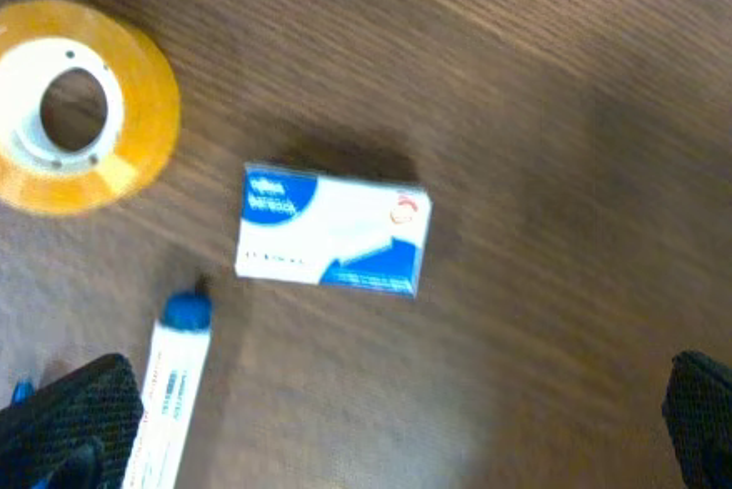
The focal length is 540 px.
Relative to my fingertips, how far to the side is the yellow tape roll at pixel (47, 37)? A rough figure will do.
0.09 meters to the left
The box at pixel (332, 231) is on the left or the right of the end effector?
left
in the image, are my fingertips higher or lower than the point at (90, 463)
higher
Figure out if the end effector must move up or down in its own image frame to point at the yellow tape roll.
up
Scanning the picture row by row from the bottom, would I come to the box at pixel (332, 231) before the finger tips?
no
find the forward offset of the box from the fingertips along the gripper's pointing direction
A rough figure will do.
0.06 meters
